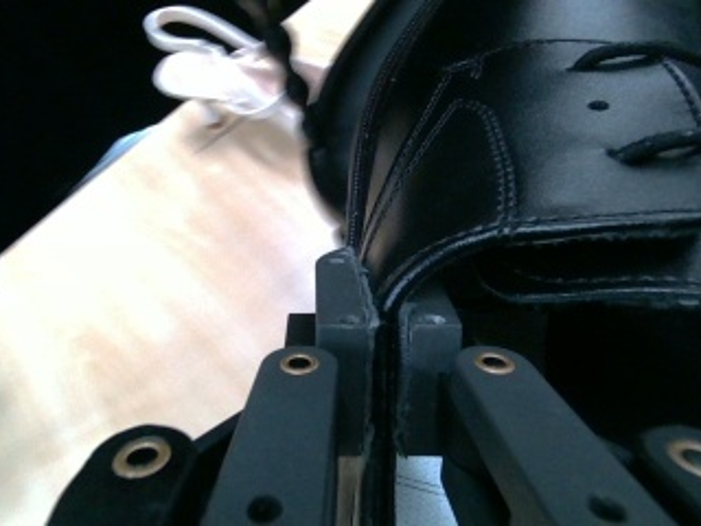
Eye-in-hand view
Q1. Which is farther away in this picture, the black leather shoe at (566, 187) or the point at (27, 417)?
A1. the point at (27, 417)

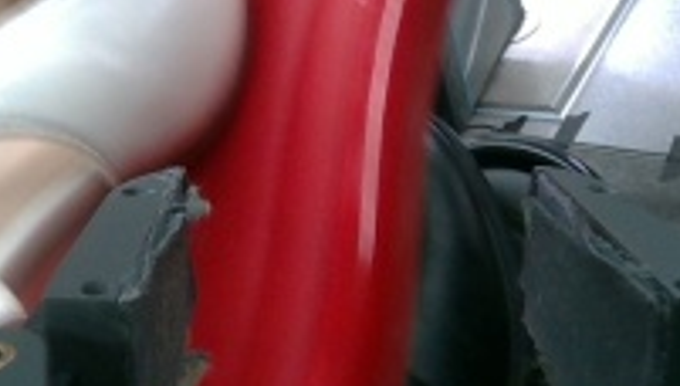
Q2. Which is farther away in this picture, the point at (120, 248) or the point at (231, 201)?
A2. the point at (231, 201)

